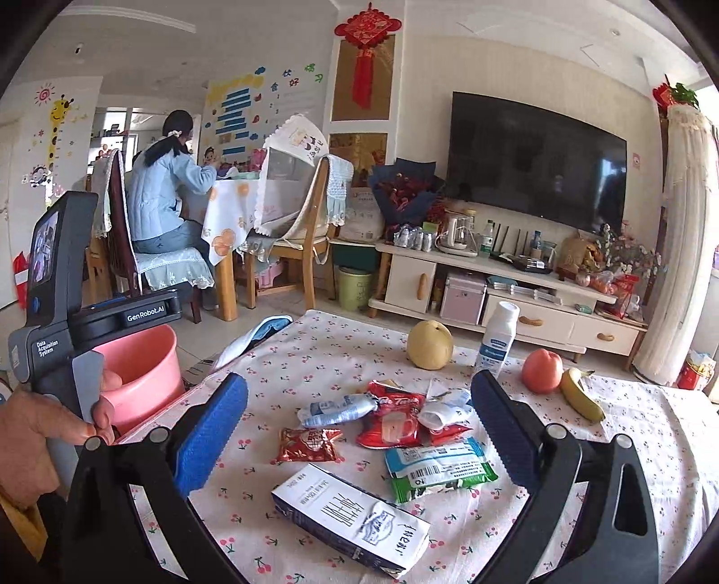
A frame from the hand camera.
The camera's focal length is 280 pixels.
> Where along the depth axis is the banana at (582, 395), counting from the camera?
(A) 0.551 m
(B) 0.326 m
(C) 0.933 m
(B)
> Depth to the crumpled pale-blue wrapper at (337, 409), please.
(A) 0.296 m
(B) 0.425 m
(A)
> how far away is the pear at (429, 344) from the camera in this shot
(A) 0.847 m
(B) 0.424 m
(B)
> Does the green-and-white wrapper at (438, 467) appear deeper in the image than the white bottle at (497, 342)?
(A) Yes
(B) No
(B)
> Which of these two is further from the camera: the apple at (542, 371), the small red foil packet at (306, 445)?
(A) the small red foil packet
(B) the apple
(B)
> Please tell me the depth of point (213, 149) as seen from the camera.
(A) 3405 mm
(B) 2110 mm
(B)
